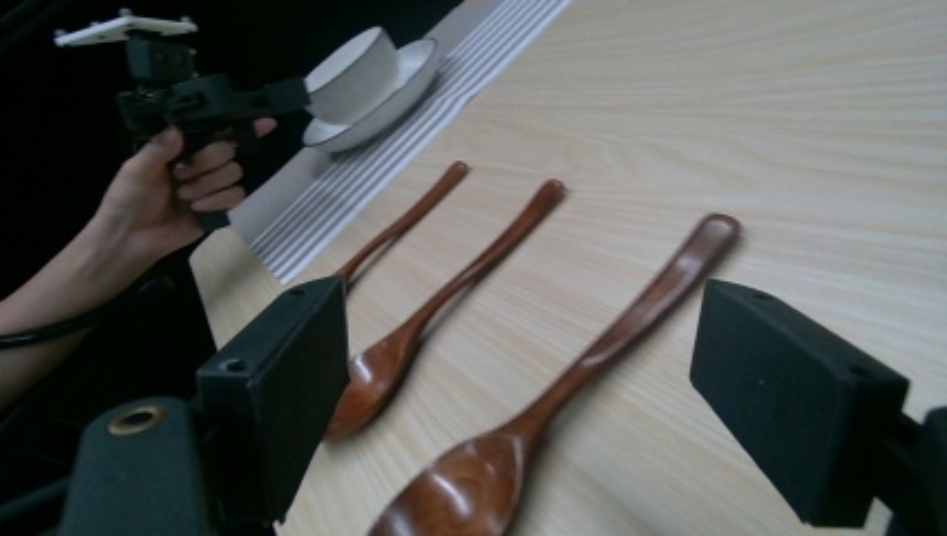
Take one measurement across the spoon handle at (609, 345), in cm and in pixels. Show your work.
Physical size ≈ 11.2 cm
Opposite edges: (524, 434), (732, 219)
Size in pixels = √((732 − 524)² + (434 − 219)²) = 299 px
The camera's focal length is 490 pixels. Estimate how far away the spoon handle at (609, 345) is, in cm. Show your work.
Depth = focal length × physical size / size in pixels = 490 × 11.2 / 299 = 18.4 cm
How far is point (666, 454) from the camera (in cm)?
14.7
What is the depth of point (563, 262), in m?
0.229
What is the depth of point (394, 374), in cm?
22.7
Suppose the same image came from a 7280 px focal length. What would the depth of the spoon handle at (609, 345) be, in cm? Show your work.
Depth = focal length × physical size / size in pixels = 7280 × 11.2 / 299 = 272.7 cm
